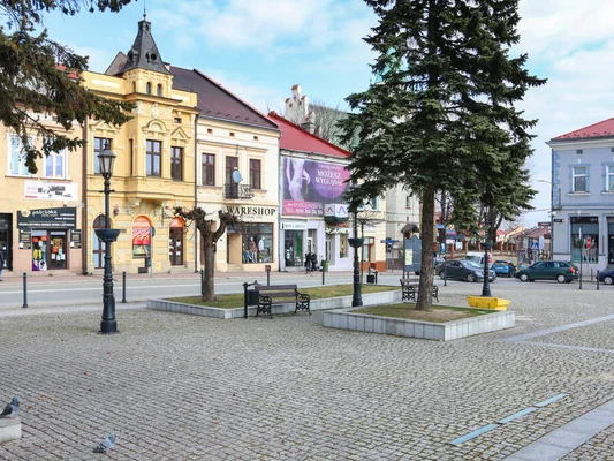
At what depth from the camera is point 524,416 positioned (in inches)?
283

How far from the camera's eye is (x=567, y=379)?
920 centimetres

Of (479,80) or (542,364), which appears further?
(479,80)

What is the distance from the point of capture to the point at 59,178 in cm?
3265

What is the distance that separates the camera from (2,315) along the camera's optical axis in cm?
1651

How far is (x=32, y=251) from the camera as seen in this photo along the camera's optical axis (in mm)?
31982

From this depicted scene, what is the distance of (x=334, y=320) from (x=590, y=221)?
3521 cm

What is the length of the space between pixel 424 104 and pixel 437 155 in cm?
118

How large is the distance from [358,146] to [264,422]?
8649 mm

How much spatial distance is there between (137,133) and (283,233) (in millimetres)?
13273

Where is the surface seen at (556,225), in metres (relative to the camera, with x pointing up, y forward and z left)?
(0.38, 44.92, -18.24)

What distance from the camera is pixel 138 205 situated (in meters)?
35.7

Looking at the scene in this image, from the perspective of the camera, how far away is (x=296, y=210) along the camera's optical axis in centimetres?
4481

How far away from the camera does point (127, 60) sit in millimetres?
37150

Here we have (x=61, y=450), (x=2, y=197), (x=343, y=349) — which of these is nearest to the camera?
(x=61, y=450)

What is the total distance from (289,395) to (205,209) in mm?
32105

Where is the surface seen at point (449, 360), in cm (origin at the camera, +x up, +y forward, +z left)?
(-225, 1066, -248)

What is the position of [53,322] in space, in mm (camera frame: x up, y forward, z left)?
(-2293, 15251, 6346)

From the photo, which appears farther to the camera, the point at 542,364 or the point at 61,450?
the point at 542,364

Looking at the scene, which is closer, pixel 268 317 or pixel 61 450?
pixel 61 450

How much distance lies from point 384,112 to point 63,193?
2428 centimetres

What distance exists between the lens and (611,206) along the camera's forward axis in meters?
42.6

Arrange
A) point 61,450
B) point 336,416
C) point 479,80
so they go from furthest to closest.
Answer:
point 479,80 → point 336,416 → point 61,450
